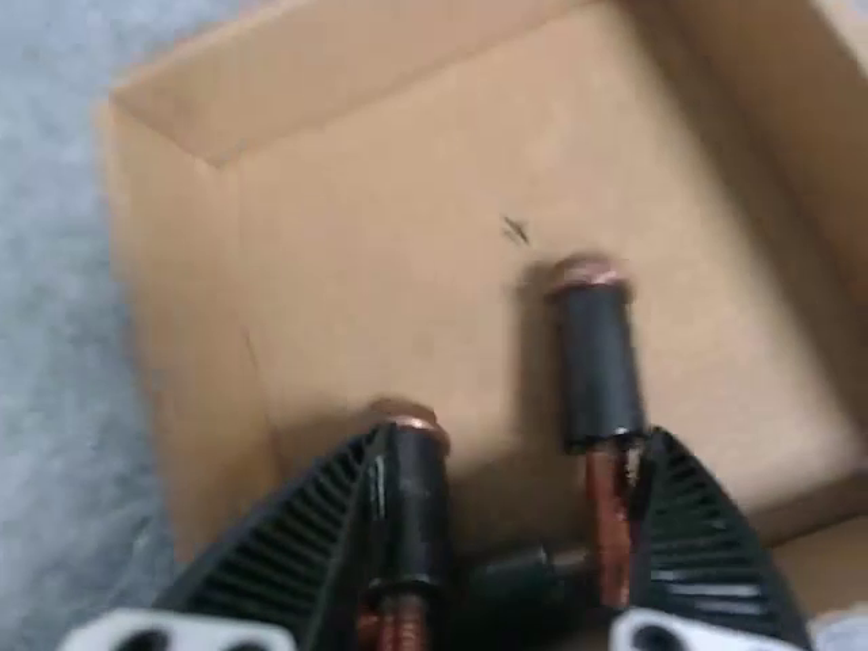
Question: What's the distance between the cardboard box at x=320, y=166 and the dark cylindrical metal sleeve at x=604, y=410?
Answer: about 10.9 centimetres

Question: How wide is the dark cylindrical metal sleeve at x=604, y=410 where the fingers would close on it?
Answer: about 1.6 centimetres

Question: Identify whichever of the dark cylindrical metal sleeve at x=604, y=410 and the cardboard box at x=320, y=166 lies farther from the camera.
Answer: the cardboard box

